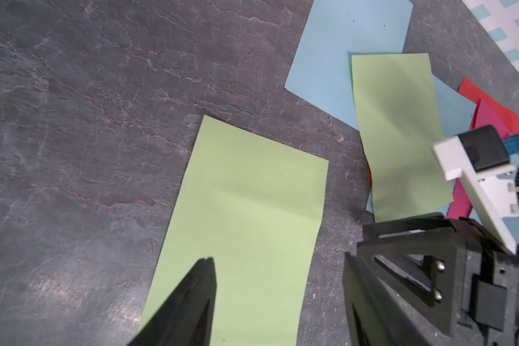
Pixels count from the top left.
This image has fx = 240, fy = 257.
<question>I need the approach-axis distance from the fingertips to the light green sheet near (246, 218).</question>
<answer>Looks like 11.1 centimetres.</answer>
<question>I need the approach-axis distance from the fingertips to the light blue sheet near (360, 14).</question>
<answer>Looks like 28.6 centimetres.</answer>
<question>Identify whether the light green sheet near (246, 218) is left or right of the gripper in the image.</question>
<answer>Going by the photo, left.</answer>
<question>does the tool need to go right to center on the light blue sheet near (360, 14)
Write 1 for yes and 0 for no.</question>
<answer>1</answer>
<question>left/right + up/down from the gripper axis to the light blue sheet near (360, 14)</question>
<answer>The alignment correction needed for the light blue sheet near (360, 14) in the tool frame is 11.0 centimetres to the right and 7.9 centimetres up.</answer>
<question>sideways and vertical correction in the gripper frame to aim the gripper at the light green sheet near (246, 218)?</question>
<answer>You'd move 2.7 centimetres to the left and 8.0 centimetres down.</answer>
